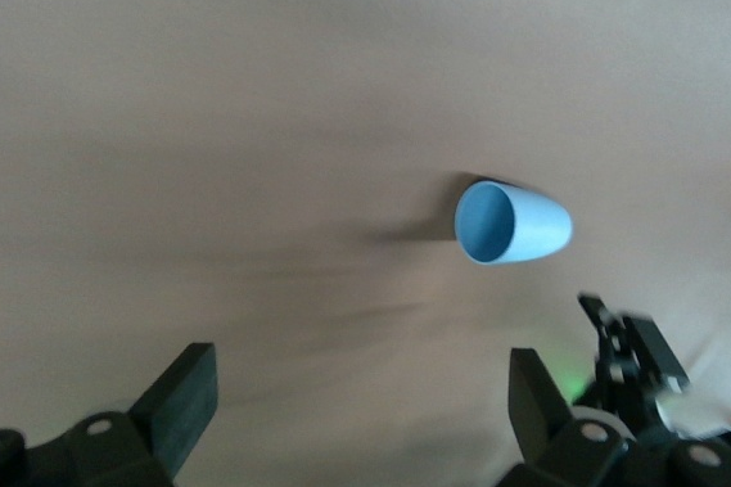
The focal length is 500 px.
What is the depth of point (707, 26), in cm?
53.3
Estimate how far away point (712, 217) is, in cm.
74.6
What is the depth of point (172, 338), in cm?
43.2
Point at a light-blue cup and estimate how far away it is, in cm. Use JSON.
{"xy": [491, 231], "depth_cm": 50.8}
